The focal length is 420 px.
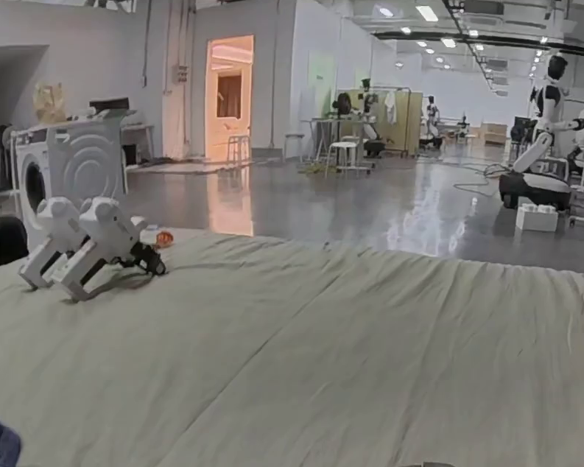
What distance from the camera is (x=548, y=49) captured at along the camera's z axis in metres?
5.399

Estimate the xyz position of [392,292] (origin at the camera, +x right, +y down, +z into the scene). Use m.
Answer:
(0.175, 0.105, 0.720)

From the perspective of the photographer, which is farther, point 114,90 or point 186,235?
point 114,90

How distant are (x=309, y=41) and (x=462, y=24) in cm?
261.6

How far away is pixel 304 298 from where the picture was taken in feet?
2.377

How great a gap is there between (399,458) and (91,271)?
0.715 m

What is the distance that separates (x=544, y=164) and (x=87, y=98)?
6.867 meters

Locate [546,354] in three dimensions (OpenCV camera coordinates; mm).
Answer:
(341, 165, 477)

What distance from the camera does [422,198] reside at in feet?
13.661

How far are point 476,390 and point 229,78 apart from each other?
7.745m

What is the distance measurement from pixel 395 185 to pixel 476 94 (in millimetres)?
2687

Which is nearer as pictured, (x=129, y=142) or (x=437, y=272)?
(x=437, y=272)

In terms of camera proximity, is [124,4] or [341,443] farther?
[124,4]

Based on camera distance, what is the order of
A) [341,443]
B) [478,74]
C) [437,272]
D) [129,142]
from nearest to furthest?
[341,443] → [437,272] → [478,74] → [129,142]

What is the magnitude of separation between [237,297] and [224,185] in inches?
185.81

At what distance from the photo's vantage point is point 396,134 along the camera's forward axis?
6586mm

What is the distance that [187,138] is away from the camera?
7646mm

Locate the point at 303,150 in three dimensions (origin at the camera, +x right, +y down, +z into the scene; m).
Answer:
(0.143, -1.360, 6.940)

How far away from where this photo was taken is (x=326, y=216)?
11.926 ft

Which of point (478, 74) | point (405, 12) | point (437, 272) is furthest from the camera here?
point (405, 12)

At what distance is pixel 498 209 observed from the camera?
361.8 cm

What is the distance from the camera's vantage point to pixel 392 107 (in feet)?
21.483

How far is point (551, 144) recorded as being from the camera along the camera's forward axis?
3.341 meters
